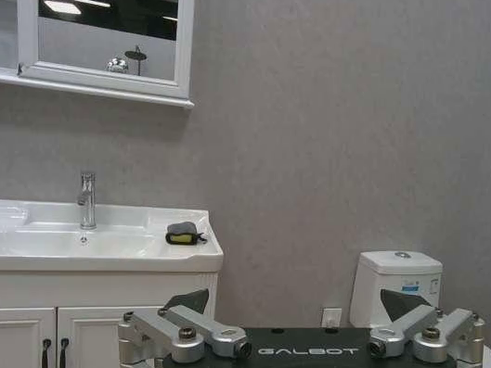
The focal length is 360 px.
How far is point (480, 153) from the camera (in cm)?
170.1
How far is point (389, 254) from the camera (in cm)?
158.9
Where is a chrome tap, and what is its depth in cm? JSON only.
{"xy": [84, 200], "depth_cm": 110.6}
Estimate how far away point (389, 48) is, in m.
1.469
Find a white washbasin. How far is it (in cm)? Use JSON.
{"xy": [32, 235], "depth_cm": 112.0}
